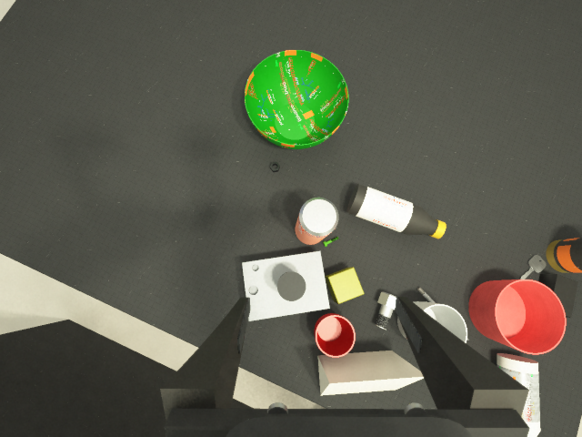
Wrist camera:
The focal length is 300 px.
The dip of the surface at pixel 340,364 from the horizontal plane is 90 deg.
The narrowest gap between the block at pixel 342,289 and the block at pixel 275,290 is 0.005 meters.
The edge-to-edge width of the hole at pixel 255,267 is 0.011 meters.
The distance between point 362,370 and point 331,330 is 0.093 meters.
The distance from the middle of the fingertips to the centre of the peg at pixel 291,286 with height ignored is 0.008 meters.
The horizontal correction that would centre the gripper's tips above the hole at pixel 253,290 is 0.064 meters.
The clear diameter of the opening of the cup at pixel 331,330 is 0.055 meters.
